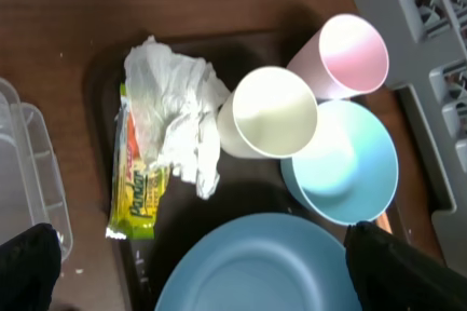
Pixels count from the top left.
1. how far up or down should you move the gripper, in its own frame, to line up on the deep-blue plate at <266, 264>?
Move the gripper 20.0cm down.
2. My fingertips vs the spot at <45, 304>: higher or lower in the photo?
In the photo, the fingertips appear higher than the spot at <45, 304>.
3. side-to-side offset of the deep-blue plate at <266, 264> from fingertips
About 6.4cm right, I think.
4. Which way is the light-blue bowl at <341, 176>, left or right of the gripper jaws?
Right.
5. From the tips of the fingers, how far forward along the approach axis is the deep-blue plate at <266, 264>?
Roughly 16.8cm.
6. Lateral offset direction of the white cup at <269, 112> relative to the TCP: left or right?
Confirmed: right.
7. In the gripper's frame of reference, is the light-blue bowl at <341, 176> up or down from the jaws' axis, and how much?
Shift 15.0cm down.
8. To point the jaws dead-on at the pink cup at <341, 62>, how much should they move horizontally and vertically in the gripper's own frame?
It's 14.5cm right and 3.5cm down.
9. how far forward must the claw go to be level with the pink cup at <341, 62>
Around 27.8cm to go.
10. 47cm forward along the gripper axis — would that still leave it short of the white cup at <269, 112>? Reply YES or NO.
NO.
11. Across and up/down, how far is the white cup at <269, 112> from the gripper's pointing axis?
You'd move 6.3cm right and 6.6cm down.
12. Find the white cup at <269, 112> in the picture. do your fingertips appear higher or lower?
The fingertips are lower in the picture.
